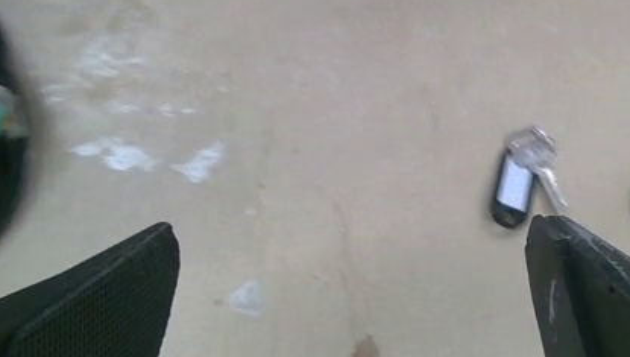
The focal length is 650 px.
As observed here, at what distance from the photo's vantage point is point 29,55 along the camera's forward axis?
13.37 inches

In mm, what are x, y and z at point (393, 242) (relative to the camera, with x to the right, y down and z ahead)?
(41, 32, 336)

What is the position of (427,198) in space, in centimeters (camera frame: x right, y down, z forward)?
(6.0, 1.0, 34.1)

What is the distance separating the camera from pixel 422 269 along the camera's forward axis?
33.5cm

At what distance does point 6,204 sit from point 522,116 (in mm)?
261

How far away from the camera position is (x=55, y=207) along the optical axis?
329 mm

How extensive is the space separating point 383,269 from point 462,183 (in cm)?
6.2

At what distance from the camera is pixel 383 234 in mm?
337

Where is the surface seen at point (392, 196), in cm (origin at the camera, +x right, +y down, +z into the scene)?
(4.1, 0.9, 34.0)

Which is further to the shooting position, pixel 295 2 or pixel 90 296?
pixel 295 2

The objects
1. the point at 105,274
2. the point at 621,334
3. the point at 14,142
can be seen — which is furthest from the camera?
the point at 14,142

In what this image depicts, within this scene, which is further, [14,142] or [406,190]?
[406,190]

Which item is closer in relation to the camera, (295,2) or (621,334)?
(621,334)

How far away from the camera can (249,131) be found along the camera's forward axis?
0.341 m

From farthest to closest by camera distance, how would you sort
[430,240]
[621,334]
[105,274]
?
1. [430,240]
2. [105,274]
3. [621,334]

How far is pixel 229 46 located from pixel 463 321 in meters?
0.187

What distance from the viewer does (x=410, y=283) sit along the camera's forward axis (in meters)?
0.333

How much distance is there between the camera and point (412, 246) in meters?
0.336

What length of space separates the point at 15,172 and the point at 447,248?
20.9 centimetres

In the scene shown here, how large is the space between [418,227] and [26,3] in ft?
0.755

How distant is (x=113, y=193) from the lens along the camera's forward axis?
0.332 meters

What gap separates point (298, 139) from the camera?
0.341 metres

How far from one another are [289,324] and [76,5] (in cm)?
19.5
